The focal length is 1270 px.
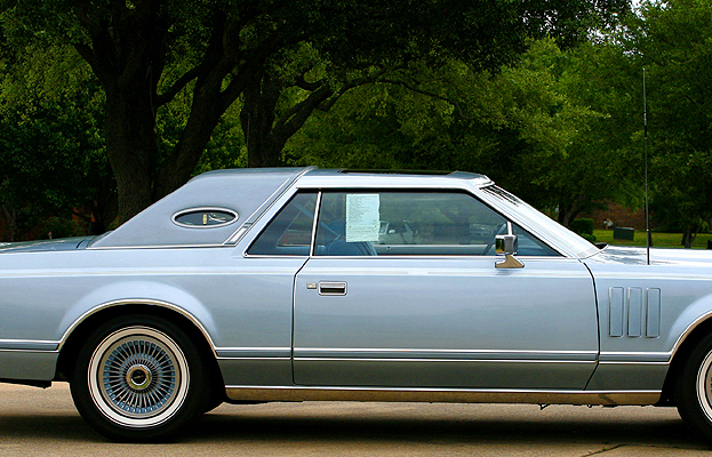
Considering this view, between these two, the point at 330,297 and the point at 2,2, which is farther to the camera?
the point at 2,2

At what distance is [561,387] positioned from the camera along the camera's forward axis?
7.18 metres

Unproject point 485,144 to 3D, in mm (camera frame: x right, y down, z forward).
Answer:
(4156, -2701, 40817)

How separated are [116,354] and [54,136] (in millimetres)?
39795

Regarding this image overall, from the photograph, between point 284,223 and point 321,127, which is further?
point 321,127

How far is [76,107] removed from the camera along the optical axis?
45.6 metres

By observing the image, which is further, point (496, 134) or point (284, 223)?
point (496, 134)

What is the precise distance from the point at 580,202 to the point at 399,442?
161 feet

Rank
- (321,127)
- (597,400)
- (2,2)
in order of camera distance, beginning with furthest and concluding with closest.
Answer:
(321,127), (2,2), (597,400)

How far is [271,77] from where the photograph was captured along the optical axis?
29457mm

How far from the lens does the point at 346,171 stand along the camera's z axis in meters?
7.97

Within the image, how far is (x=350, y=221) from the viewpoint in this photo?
7609 mm

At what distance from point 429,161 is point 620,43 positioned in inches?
377

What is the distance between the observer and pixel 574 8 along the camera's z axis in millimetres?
19561

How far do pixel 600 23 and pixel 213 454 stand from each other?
1633 centimetres

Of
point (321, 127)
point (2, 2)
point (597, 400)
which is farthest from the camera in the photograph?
point (321, 127)

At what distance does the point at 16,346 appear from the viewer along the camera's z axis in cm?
758

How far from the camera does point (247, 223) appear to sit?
25.2 ft

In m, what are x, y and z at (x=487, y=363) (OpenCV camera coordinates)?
(0.75, 0.77, 7.17)

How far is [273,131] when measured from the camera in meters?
29.2

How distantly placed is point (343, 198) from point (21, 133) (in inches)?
1582

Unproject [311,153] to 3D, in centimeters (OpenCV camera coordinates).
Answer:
(-143, -241, 4124)

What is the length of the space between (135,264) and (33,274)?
0.61 metres
